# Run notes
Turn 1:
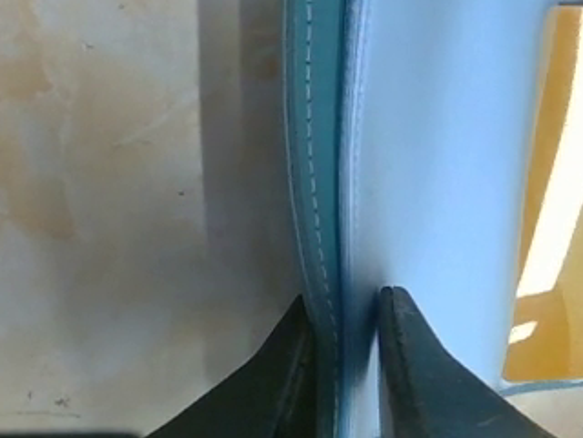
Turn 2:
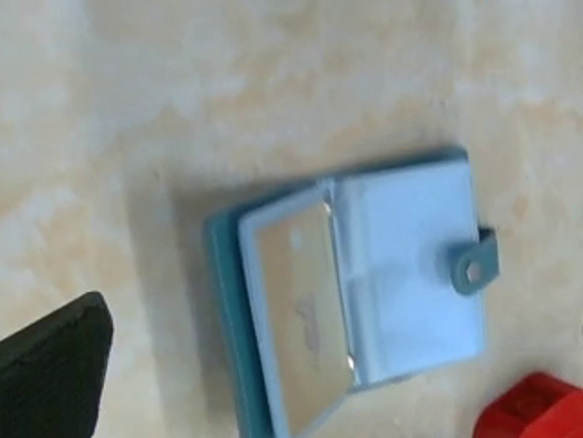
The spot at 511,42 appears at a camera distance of 15 inches.
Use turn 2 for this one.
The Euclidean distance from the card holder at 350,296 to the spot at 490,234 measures 3 inches.
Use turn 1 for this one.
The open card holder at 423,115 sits 5 inches from the camera.
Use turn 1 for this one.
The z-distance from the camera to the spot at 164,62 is 5 inches.
